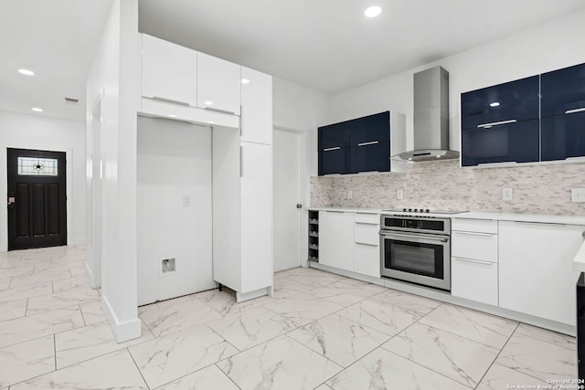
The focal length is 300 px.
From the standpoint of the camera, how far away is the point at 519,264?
254cm

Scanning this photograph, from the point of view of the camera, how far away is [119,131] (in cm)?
221

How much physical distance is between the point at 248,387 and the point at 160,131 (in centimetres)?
245

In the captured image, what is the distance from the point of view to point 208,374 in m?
1.85

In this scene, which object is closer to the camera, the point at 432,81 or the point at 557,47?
the point at 557,47

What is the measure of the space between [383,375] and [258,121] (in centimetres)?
243

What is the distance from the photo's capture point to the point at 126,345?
2184 mm

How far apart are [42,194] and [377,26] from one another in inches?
269

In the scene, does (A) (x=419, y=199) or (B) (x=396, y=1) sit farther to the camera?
(A) (x=419, y=199)

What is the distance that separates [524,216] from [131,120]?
3.26m

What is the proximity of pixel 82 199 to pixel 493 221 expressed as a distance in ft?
24.0

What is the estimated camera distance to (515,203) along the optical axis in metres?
3.05

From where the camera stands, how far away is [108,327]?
8.18ft

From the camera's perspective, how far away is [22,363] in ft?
6.45

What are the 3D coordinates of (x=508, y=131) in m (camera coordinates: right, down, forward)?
(2.03, -0.59, 2.84)

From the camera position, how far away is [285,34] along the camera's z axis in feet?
9.96

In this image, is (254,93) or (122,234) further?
(254,93)

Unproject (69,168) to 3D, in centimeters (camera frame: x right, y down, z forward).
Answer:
(-465, -55, 630)

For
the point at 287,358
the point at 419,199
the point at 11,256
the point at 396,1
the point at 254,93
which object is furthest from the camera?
the point at 11,256

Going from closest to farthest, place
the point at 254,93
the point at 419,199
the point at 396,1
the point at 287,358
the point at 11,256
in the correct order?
the point at 287,358 < the point at 396,1 < the point at 254,93 < the point at 419,199 < the point at 11,256

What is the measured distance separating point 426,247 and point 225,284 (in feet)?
7.05

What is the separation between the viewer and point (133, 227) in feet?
7.44

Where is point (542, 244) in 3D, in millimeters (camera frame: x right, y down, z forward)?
(2000, 395, 2424)
